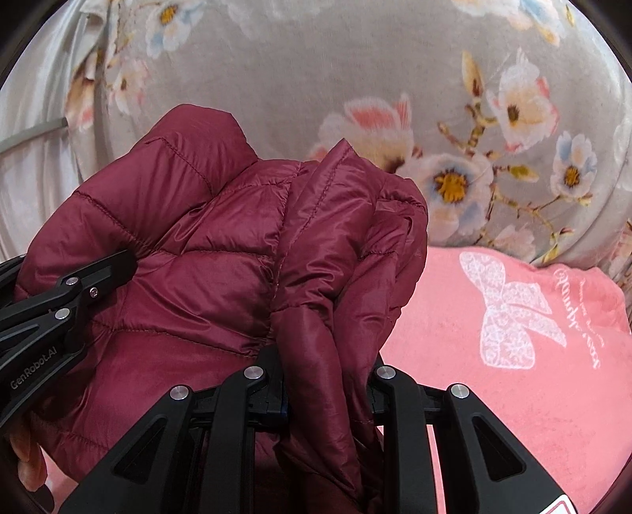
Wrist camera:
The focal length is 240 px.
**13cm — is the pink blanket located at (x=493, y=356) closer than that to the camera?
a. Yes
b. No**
b.

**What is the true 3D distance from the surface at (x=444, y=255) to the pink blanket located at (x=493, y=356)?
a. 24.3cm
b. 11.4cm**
a.

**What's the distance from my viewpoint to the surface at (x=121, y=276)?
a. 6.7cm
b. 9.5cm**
b.

